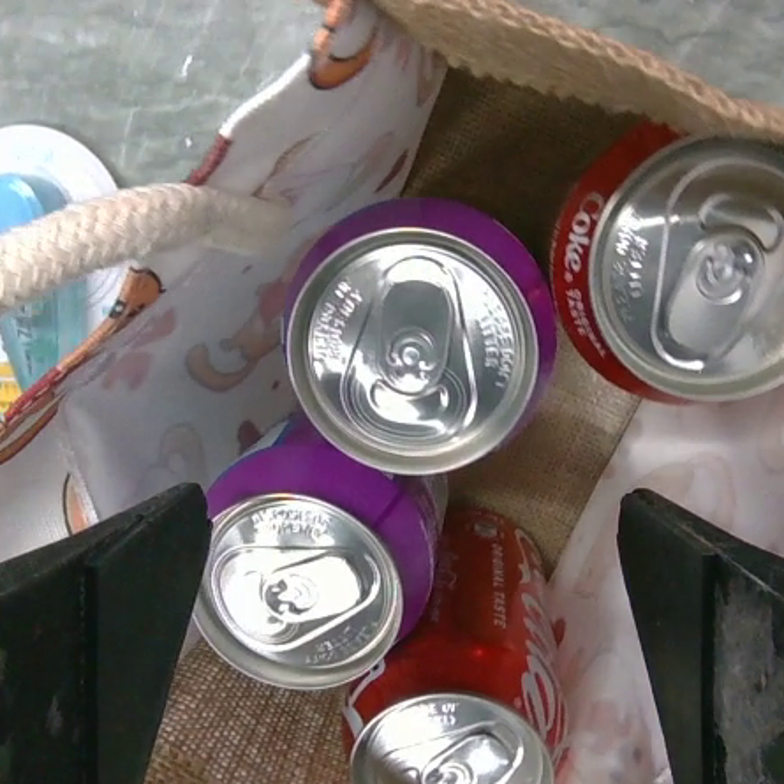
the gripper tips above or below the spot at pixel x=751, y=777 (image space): above
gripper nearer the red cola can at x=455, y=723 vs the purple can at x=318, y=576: purple can
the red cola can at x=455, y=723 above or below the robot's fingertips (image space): below
